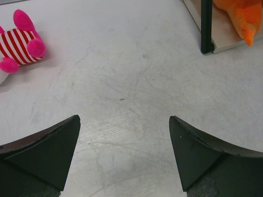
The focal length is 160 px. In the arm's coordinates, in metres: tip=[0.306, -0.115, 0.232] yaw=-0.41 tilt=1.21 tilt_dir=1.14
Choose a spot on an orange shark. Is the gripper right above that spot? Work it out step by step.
Orange shark: at (238, 17)
Spot straight below the gripper: (123, 139)
Gap right in the image ≈ 0.264 m
Gap up in the image ≈ 0.278 m
Image right, in the arm's axes = (cos(yaw), sin(yaw)) = (cos(-0.41), sin(-0.41)) = (0.917, -0.399)
Image up, in the arm's axes = (-sin(yaw), cos(yaw)) = (0.399, 0.917)
Move = gap right · image right + gap up · image up = 0.264 · (0.917, -0.399) + 0.278 · (0.399, 0.917) = (0.353, 0.150) m
Target = tip + move = (0.306, -0.115) + (0.353, 0.150) = (0.659, 0.035) m
Length of the move = √(0.353² + 0.150²) = 0.384 m
Lined up (within 0.02 m)? 0.384 ≥ 0.02, so no
